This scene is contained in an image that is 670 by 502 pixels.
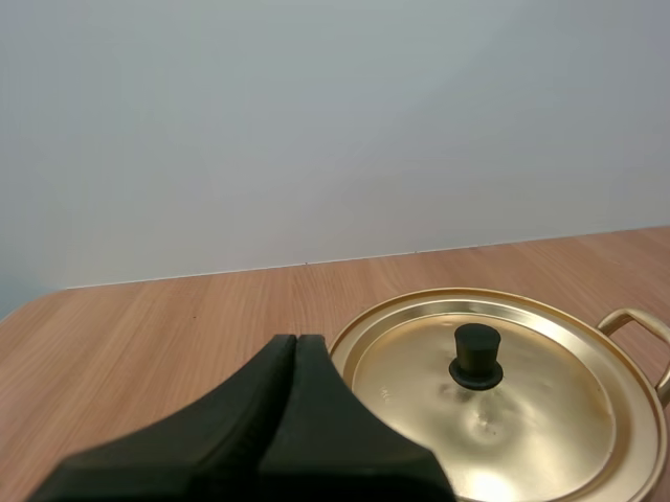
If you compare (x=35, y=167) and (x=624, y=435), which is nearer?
(x=624, y=435)

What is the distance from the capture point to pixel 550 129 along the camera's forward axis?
461mm

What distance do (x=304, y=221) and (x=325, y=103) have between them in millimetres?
137

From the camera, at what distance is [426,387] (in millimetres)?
218

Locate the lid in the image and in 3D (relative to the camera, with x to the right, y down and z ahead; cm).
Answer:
(522, 417), at (8.7, 8.1, 19.4)

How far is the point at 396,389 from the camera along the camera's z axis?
222 mm

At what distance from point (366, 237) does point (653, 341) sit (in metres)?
0.299

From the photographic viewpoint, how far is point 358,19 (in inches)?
15.50

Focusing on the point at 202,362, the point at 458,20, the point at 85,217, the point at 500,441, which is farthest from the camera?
the point at 85,217

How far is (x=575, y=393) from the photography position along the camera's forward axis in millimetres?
209

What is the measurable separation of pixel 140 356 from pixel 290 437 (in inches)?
14.51

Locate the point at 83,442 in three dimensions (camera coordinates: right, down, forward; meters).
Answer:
(-0.187, 0.140, 0.291)

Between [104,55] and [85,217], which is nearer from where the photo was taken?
[104,55]

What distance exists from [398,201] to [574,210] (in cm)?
22.7

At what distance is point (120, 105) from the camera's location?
410 millimetres

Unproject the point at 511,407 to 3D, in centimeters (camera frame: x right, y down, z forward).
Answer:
(8.3, 7.8, 19.9)

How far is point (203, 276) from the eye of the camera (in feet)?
1.653

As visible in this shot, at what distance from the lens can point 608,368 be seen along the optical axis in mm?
218
